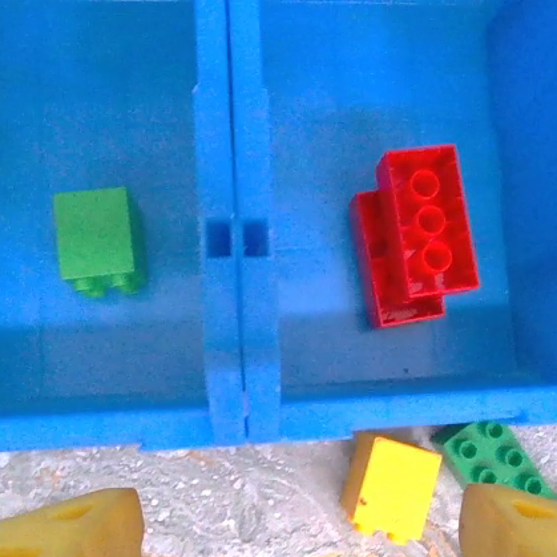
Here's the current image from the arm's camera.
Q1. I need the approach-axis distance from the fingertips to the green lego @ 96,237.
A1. 14.8 centimetres ahead.

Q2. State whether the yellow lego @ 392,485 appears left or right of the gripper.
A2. Right for the yellow lego @ 392,485.

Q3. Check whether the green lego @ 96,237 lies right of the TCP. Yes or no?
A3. No.

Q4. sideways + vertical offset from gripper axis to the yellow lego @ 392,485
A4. The gripper should go 4.2 centimetres right and 9.2 centimetres down.

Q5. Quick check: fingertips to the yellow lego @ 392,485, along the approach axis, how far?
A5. Roughly 10.6 centimetres.

